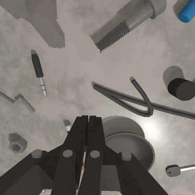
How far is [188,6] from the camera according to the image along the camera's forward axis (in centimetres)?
14.4

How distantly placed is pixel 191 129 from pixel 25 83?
0.285 meters

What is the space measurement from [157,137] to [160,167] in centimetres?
6.8

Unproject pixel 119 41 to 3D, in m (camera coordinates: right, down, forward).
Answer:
(0.031, -0.077, 0.173)

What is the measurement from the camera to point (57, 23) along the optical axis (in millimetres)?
169

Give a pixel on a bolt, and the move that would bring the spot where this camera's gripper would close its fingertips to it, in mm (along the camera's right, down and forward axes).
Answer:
(133, 22), offset (49, -113, 41)

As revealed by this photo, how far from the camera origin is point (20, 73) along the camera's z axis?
0.635 ft

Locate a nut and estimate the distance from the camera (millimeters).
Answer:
[16,147], 235 millimeters

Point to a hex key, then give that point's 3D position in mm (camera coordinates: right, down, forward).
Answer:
(24, 103), at (-120, 10, 203)

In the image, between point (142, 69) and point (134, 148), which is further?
point (134, 148)

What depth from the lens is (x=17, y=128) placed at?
0.228 m

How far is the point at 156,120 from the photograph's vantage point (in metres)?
0.209

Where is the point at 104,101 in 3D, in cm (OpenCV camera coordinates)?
(1.1, 0.7, 20.3)

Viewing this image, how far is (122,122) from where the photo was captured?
0.213 meters

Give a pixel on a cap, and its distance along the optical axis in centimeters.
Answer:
[183, 89], 16.6 centimeters

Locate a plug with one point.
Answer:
(39, 72)

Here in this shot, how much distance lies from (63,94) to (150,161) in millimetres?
185

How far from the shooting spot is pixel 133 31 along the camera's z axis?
0.550 ft

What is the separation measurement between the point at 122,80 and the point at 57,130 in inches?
5.66

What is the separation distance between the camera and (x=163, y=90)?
0.192 metres
